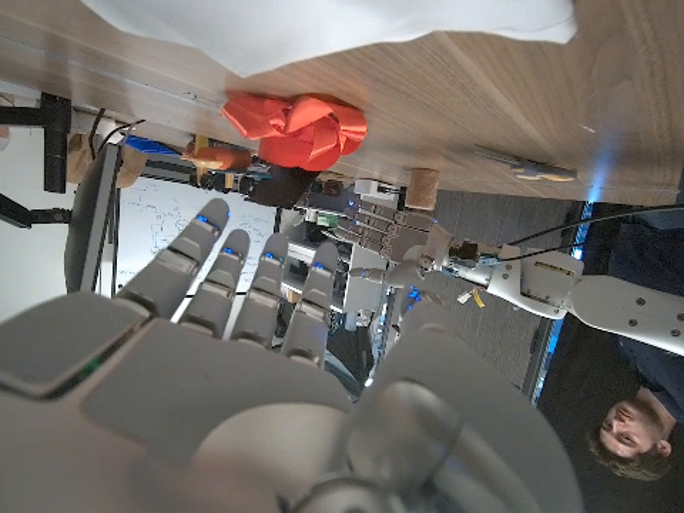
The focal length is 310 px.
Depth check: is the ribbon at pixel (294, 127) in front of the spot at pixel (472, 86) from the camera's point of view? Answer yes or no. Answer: no
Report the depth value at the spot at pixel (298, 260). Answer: 276.4 centimeters
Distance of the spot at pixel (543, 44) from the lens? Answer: 20.3 centimeters
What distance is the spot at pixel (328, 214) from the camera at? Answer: 248.2 centimeters
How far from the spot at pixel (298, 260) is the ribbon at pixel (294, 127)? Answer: 242.5 centimeters
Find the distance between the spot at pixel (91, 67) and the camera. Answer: 33.9 centimeters
